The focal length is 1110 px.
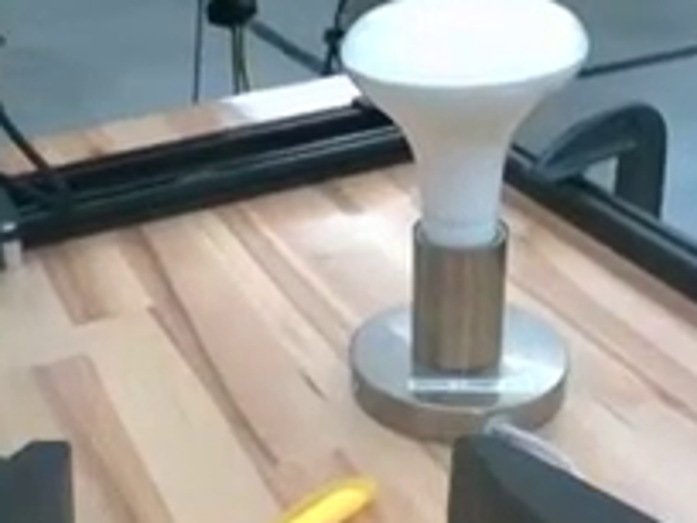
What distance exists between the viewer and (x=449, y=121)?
1.412 feet

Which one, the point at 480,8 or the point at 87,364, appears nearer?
the point at 480,8

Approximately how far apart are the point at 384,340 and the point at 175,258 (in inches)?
6.61

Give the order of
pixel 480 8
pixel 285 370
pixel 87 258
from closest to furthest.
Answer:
pixel 480 8
pixel 285 370
pixel 87 258

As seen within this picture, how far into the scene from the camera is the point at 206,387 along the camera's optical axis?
52.4 cm

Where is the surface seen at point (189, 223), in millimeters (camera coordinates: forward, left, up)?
(683, 100, 23)

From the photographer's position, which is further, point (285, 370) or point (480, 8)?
point (285, 370)

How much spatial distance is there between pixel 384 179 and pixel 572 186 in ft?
0.392

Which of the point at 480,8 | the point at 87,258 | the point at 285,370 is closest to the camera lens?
the point at 480,8

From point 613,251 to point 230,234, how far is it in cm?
21.7

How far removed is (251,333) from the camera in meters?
0.568

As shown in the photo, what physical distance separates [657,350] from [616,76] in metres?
2.922

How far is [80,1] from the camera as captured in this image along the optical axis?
13.039 ft

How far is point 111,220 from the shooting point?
677mm

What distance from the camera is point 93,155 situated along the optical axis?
0.761 metres

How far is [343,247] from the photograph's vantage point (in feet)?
2.137

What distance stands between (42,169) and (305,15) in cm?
338.7

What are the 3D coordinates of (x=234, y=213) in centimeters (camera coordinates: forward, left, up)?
(69.1, 7.3, 3.0)

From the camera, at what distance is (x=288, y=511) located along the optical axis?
1.467 ft

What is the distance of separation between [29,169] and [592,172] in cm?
35.8

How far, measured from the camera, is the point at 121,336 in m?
0.565

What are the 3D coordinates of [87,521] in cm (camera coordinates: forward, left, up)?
(44.0, 10.7, -10.6)
